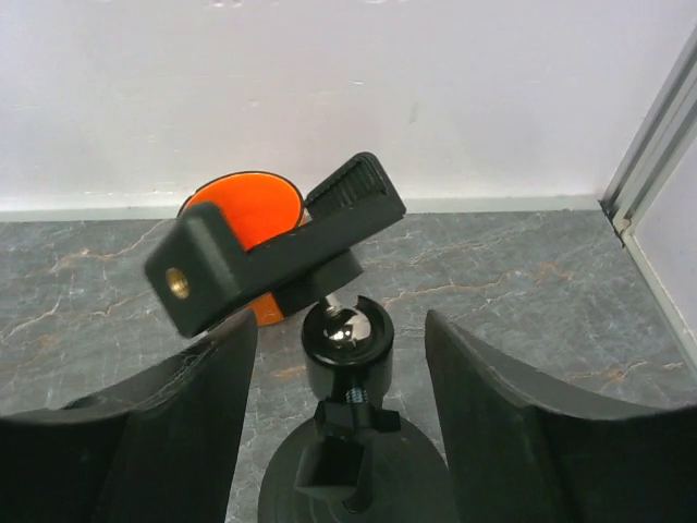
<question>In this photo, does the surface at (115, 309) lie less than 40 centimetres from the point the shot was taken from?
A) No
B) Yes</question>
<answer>B</answer>
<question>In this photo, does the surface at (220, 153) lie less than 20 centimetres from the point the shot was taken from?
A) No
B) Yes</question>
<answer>A</answer>
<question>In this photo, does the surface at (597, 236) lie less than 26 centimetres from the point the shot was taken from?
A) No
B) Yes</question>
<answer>A</answer>
